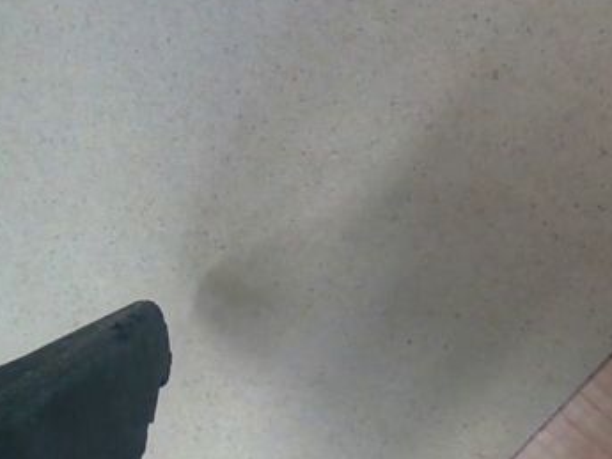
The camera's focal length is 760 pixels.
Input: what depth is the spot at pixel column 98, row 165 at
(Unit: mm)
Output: 161 mm
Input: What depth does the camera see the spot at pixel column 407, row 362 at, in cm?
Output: 15.6 cm
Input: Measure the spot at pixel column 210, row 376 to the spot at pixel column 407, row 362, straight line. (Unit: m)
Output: 0.045 m
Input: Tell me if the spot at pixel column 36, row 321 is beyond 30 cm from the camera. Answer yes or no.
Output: no
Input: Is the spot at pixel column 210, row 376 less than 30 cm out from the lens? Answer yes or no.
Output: yes
